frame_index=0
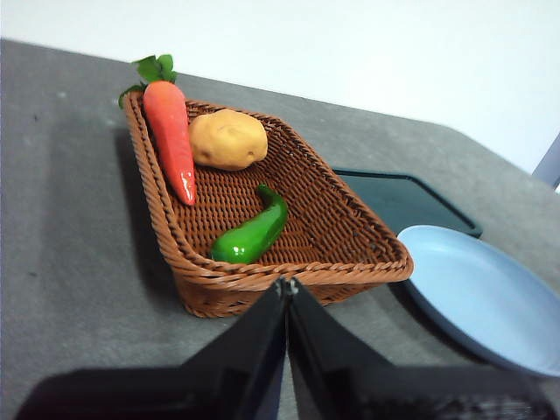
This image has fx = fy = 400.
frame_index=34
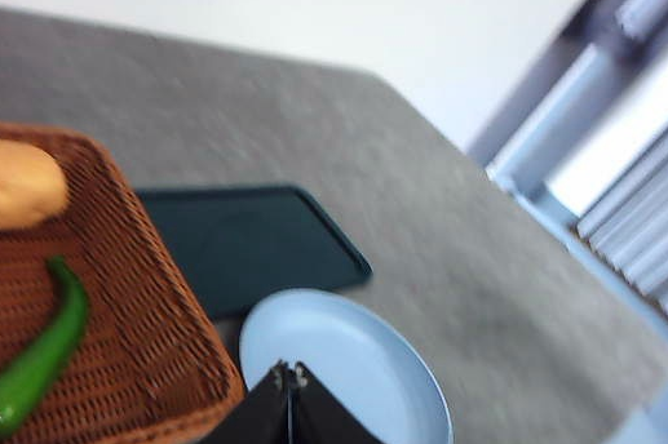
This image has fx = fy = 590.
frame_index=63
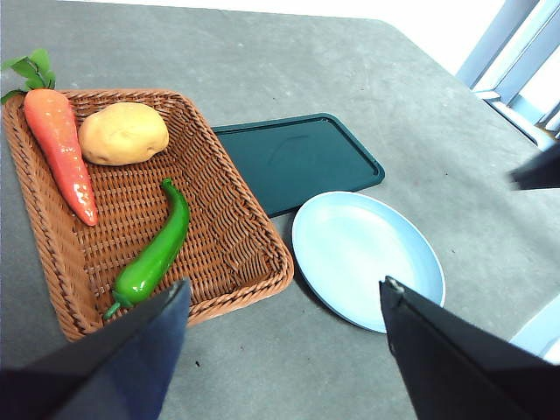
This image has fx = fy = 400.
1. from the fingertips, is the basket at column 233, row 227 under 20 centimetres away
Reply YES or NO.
NO
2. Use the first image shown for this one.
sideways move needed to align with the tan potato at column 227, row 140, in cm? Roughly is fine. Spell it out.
six centimetres to the left
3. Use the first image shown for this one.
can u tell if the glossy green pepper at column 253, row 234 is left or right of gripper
left
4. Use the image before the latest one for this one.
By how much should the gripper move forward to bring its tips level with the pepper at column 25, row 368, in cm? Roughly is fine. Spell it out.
twenty centimetres
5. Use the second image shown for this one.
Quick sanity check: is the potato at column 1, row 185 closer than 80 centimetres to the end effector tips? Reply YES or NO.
YES
